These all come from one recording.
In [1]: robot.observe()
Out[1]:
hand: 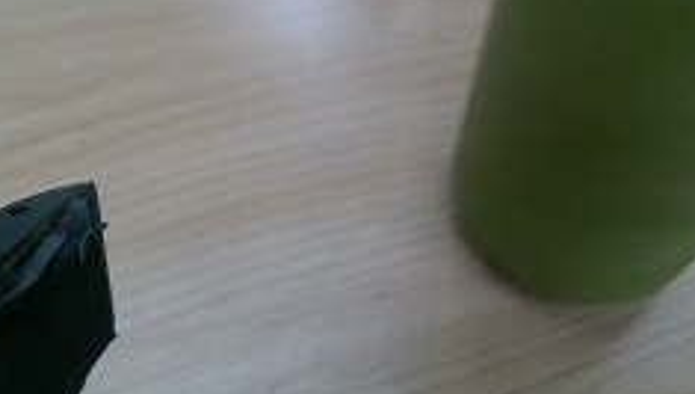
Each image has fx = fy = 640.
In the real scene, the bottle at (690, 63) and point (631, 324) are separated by 0.092 m, point to point.
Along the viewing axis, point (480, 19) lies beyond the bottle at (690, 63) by 0.136 m.
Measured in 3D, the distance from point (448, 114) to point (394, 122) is 0.018 m.
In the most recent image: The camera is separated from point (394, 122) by 0.212 m.
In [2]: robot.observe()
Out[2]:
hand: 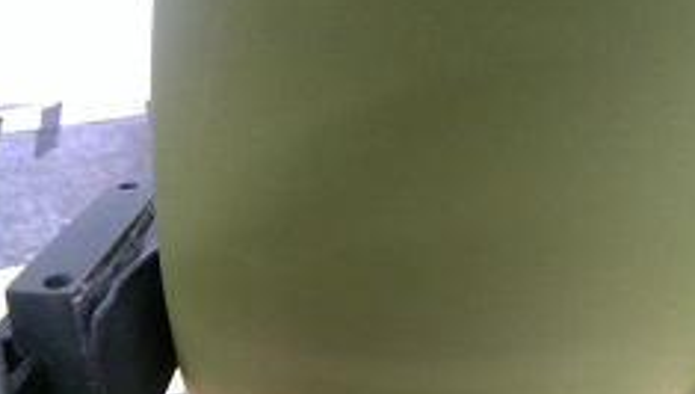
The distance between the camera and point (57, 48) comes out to 1.799 m.
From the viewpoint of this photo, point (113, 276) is 0.077 m away.
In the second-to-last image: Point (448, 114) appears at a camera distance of 0.214 m.
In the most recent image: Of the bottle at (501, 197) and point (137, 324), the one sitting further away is point (137, 324).
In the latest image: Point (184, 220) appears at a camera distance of 0.064 m.
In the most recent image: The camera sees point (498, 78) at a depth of 0.047 m.
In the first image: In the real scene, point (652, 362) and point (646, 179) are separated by 0.065 m, point to point.
